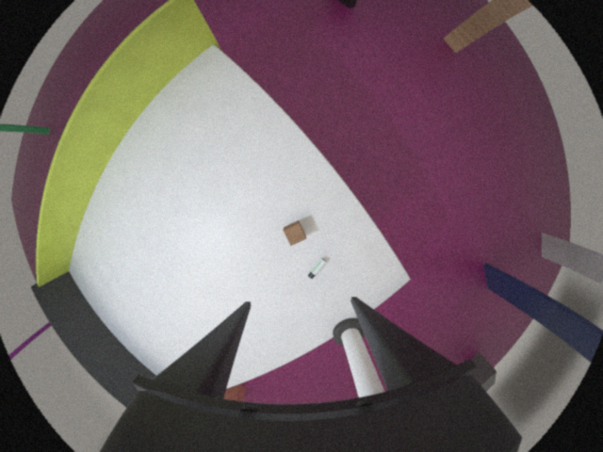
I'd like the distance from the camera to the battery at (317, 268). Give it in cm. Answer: It's about 41.9 centimeters away.
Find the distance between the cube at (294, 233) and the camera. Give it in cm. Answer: The cube at (294, 233) sits about 38.0 centimeters away.
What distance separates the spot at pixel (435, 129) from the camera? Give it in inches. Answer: 38.4 inches, roughly.
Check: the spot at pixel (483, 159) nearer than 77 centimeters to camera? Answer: No
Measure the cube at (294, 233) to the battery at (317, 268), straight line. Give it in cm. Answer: Best guess: 9.9 centimeters.
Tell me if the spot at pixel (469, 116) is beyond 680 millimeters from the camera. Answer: Yes
